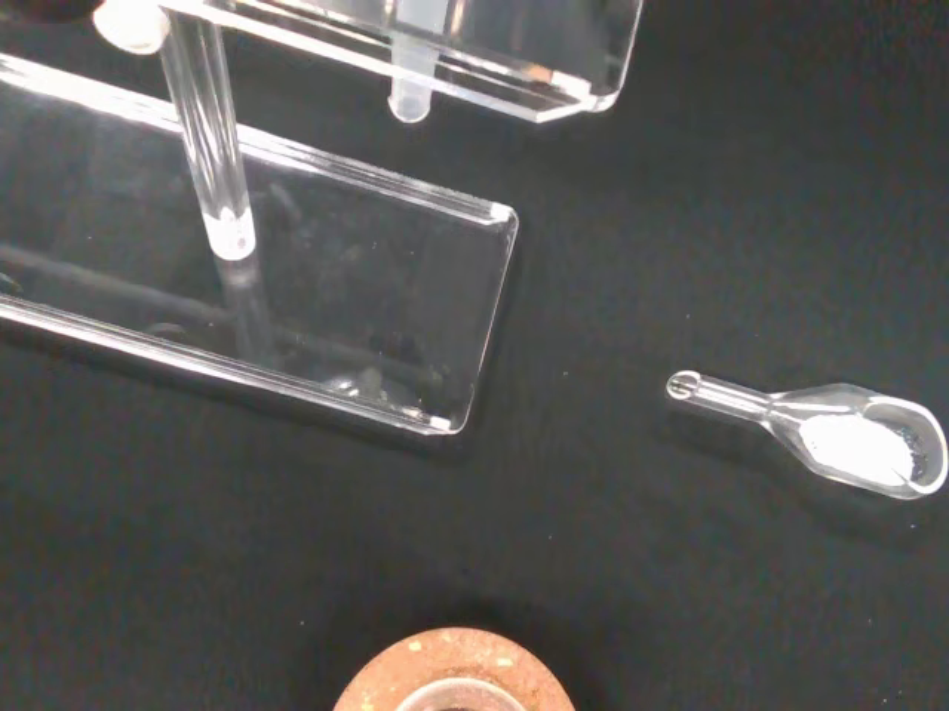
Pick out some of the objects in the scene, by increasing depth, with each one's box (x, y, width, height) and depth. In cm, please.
1. brown cork ring: [334, 628, 240, 83], 26.9 cm
2. clear glass weighing scoop: [666, 370, 283, 129], 33.6 cm

